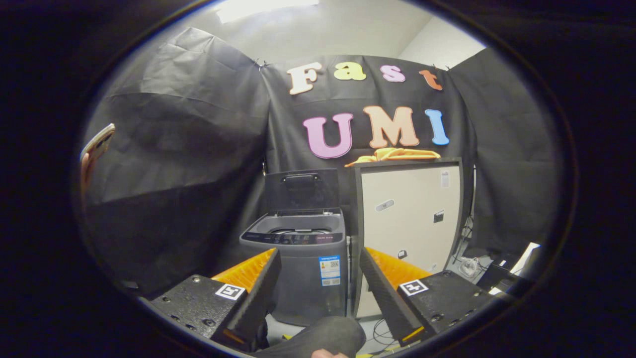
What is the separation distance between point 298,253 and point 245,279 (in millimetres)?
397

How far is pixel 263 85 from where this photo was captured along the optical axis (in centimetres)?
87.0

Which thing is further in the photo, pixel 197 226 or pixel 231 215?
pixel 231 215

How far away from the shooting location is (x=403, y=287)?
0.065 m

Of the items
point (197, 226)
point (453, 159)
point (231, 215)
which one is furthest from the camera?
point (231, 215)

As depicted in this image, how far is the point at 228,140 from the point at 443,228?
0.896 meters

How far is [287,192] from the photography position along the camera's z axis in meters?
0.742

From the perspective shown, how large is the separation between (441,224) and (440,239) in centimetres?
6.2

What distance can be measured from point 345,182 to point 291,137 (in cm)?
44.8

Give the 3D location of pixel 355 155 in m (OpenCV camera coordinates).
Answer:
(0.196, -0.196, 0.908)

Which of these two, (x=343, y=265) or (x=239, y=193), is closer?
(x=343, y=265)

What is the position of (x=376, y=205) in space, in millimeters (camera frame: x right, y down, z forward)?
(142, 57, 398)

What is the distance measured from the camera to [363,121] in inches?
34.39

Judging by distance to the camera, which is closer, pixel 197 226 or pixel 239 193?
pixel 197 226

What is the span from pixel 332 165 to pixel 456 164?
670 mm

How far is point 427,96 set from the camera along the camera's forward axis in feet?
2.611

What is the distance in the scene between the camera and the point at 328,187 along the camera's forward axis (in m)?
0.723

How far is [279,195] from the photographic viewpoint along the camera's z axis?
2.456ft

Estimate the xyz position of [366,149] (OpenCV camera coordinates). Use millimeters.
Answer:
(259, -236, 893)

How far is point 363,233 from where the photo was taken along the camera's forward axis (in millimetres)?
404

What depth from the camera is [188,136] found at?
0.380 m

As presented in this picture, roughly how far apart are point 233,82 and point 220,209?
0.717 metres

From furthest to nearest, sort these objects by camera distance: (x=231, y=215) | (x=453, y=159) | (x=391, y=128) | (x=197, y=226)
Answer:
(x=391, y=128) → (x=231, y=215) → (x=197, y=226) → (x=453, y=159)
